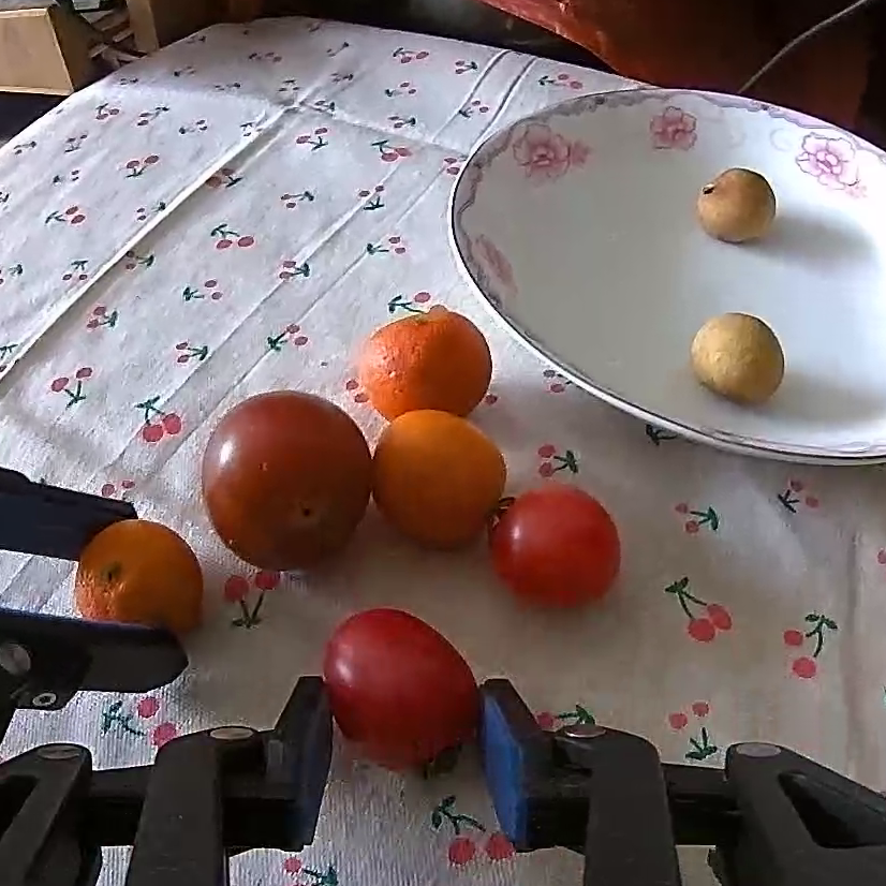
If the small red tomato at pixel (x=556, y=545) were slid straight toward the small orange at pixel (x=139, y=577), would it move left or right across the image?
left
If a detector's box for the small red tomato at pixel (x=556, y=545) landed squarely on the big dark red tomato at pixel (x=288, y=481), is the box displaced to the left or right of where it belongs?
left
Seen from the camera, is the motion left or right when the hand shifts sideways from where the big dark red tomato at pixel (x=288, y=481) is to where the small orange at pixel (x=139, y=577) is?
left
